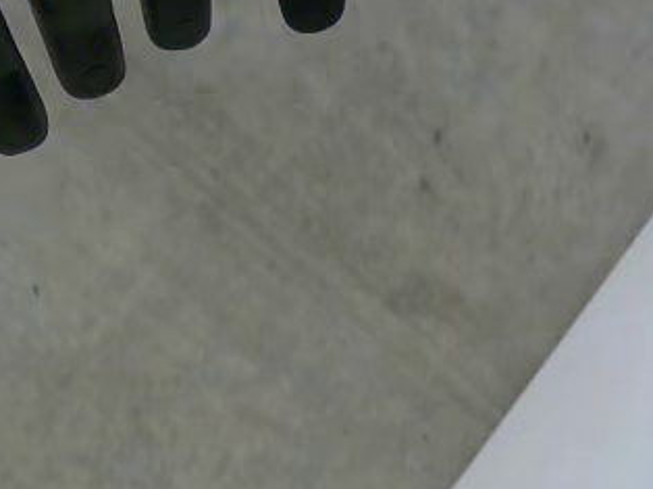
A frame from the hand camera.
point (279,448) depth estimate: 56.6 centimetres
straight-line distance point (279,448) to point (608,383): 22.8 centimetres
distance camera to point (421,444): 58.2 centimetres
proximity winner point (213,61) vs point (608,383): point (608,383)
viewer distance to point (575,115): 64.3 centimetres
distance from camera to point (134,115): 58.9 centimetres
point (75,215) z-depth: 57.0 centimetres
